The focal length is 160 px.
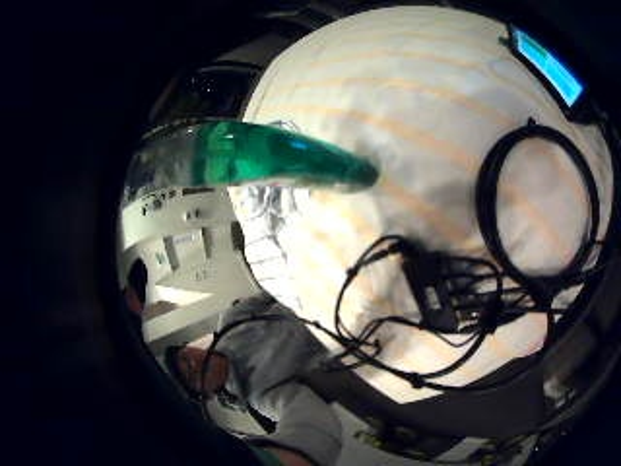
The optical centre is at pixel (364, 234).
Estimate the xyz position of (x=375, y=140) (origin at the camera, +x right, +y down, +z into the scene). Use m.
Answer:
(0.014, -0.111, 0.167)

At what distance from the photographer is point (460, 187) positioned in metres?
0.127

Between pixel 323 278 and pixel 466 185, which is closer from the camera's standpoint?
pixel 466 185

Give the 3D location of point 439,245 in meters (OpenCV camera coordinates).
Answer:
(0.076, 0.011, 0.149)

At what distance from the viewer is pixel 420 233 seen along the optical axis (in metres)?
0.160

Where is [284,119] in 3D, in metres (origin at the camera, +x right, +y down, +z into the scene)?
(-0.180, -0.261, 0.266)

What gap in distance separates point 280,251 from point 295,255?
57 mm

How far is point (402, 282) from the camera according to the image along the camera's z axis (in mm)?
181

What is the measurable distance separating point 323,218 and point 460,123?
218 millimetres

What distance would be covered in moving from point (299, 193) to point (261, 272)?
0.301 metres

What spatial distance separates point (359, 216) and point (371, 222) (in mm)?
18

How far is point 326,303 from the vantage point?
272 mm

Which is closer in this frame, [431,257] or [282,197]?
[431,257]

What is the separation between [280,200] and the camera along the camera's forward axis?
0.889 feet

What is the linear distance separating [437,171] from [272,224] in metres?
0.323

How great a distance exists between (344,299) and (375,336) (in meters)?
0.078

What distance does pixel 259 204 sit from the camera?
298mm

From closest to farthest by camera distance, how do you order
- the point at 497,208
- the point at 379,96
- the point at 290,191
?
the point at 497,208
the point at 379,96
the point at 290,191

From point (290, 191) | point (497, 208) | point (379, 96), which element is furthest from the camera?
point (290, 191)

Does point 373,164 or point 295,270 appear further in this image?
point 295,270

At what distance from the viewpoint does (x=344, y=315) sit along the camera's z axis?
25.0 cm

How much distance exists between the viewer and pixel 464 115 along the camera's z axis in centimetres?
10.5

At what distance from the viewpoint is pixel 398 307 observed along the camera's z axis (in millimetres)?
189
